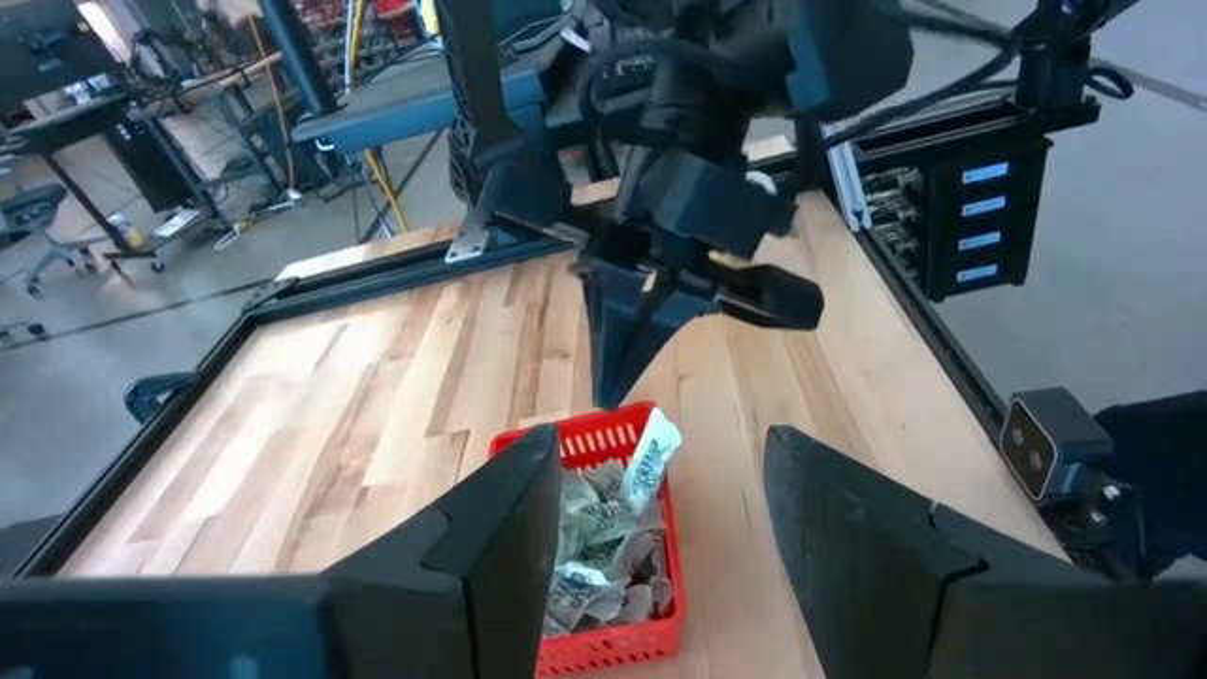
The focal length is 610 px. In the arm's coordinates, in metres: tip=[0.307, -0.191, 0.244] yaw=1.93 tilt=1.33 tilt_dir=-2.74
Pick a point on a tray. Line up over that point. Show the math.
Tray: pixel (611, 645)
Spot straight below the gripper: below the image
Gap right in the image ≈ -0.043 m
Gap up in the image ≈ 0.079 m
Image right, in the arm's axes = (cos(yaw), sin(yaw)) = (cos(1.93), sin(1.93)) = (-0.352, 0.936)
Image up, in the arm's axes = (-sin(yaw), cos(yaw)) = (-0.936, -0.352)
Move = gap right × image right + gap up × image up = -0.043 × (-0.352, 0.936) + 0.079 × (-0.936, -0.352) = (-0.059, -0.068) m
New position = tip + move = (0.307, -0.191) + (-0.059, -0.068) = (0.248, -0.259) m
Length of the move = √((-0.059)² + (-0.068)²) = 0.090 m
Lined up before moving (within 0.02 m)? 0.090 ≥ 0.02, so no
